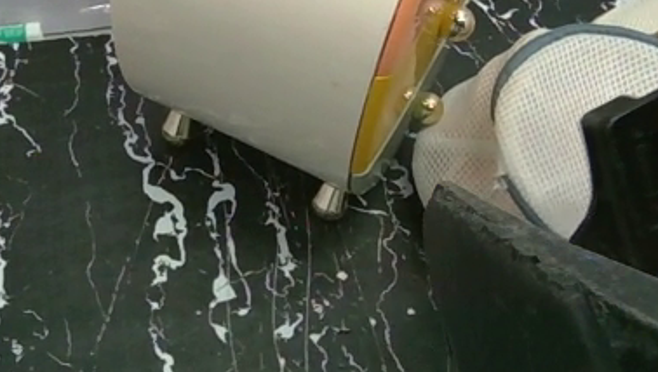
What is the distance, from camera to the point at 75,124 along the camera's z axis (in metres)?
0.551

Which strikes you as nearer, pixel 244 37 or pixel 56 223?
pixel 244 37

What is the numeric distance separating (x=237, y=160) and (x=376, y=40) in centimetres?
21.3

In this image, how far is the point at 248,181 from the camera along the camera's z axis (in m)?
0.546

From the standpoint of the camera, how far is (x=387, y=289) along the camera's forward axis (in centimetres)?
51.4

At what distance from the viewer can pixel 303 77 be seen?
398mm

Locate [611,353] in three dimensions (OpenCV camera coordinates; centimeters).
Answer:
(3.0, 1.8, 8.9)

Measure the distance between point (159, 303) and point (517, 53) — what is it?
0.896ft

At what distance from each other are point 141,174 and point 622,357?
0.479 m

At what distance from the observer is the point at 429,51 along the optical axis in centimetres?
47.6

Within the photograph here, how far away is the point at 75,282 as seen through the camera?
1.568 ft

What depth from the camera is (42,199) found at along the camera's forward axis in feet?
1.672

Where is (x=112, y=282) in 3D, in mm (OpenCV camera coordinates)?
(-141, 63, 483)

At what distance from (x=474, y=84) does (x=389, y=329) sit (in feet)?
0.566

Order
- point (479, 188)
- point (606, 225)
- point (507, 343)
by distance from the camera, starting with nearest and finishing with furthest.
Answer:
point (507, 343) → point (606, 225) → point (479, 188)

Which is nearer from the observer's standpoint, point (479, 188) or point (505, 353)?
point (505, 353)

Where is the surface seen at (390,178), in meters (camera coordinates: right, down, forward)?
(0.043, -0.007, 0.570)

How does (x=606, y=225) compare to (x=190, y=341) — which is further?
(x=190, y=341)

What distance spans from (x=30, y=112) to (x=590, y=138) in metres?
0.413

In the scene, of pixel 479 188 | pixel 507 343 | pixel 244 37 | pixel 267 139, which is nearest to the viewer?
pixel 507 343

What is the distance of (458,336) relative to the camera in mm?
140

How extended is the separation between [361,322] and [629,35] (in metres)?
0.246

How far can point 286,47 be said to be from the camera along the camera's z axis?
0.392 meters
